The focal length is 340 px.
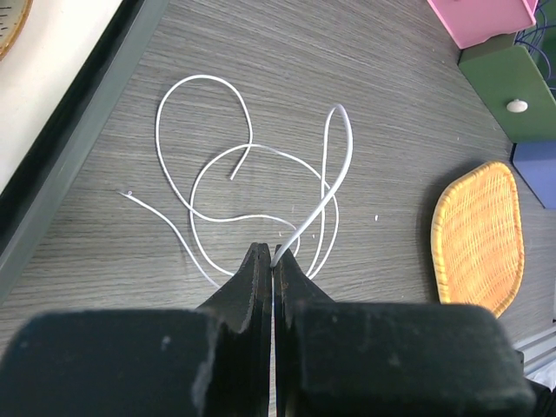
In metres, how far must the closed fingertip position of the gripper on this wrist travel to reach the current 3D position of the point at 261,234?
0.109

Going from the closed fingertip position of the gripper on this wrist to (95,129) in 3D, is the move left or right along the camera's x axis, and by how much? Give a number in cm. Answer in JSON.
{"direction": "left", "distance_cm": 7.0}

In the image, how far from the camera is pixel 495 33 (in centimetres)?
36.6

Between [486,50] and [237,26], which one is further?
[486,50]

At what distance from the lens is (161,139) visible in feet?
0.699

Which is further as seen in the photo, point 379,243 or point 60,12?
point 379,243

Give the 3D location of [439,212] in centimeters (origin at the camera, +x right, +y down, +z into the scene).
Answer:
(16.5, 0.2, 35.0)

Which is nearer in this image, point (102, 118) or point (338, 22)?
point (102, 118)

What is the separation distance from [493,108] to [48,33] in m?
0.486

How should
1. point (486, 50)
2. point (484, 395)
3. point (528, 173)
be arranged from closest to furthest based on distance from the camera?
point (484, 395), point (486, 50), point (528, 173)

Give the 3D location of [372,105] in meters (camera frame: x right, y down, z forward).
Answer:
(0.088, -0.099, 0.321)

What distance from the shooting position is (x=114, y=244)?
7.89 inches

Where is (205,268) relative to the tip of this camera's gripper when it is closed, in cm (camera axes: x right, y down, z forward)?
(-4.7, 2.2, 8.4)

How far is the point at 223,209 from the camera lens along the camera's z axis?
23.9 centimetres

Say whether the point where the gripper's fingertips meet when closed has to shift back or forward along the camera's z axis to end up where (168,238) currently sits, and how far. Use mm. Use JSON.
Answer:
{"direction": "forward", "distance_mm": 69}

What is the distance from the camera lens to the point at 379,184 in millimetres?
331

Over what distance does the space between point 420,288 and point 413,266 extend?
1.16 inches

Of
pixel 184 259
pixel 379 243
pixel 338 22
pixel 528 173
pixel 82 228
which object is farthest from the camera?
pixel 528 173

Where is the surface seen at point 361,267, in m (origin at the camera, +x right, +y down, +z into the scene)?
(0.078, 0.054, 0.322)

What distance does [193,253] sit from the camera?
0.228 m

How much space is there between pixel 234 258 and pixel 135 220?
7.4cm

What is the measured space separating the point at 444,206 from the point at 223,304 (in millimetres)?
329

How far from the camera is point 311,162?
0.282 m

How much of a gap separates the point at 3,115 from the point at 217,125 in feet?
0.394

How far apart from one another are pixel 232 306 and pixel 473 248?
436mm

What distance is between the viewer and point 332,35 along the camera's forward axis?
0.948ft

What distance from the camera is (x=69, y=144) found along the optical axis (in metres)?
0.132
